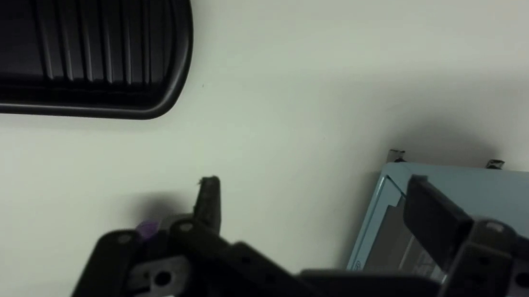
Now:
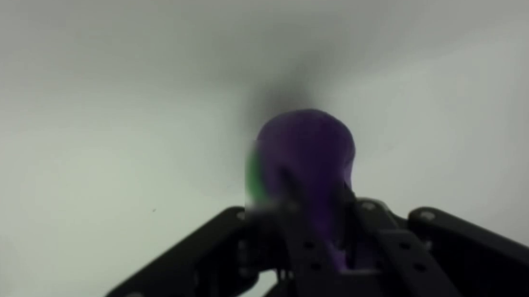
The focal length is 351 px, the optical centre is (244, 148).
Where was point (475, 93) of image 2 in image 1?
[287, 215]
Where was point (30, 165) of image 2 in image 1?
[38, 212]
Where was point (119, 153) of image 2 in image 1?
[95, 214]
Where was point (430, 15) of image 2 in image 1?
[269, 180]
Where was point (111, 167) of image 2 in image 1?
[88, 220]
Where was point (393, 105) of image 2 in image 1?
[248, 214]
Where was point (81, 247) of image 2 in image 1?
[53, 260]
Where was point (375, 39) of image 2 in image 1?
[242, 185]
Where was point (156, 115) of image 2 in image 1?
[122, 199]
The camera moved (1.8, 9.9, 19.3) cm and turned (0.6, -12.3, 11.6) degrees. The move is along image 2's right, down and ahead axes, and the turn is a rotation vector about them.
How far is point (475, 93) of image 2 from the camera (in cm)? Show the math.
In image 1: (287, 215)
Lens distortion: small
Corrected for the turn = (287, 215) rotated by (-0.6, 12.3, -11.6) degrees = (381, 204)
Parallax in y = 204 − 93 = 111 px
Pixels from centre = 204 − 148 = 56 px
Depth = (focal length × move down − pixels from centre × move ahead) / parallax = (351 × 9.9 − 56 × 19.3) / 111 = (3474.9 − 1080.8) / 111 = 2394.1 / 111 = 21.6 cm
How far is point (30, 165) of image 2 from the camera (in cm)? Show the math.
In image 1: (38, 212)
Lens distortion: small
Corrected for the turn = (38, 212) rotated by (-0.6, 12.3, -11.6) degrees = (144, 239)
Parallax in x = 144 − 30 = 114 px
Pixels from centre = 144 − 244 = -100 px
Depth = (focal length × move right − pixels from centre × move ahead) / parallax = (351 × 1.8 − (-100) × 19.3) / 114 = (631.8 − (-1930)) / 114 = 2561.8 / 114 = 22.5 cm
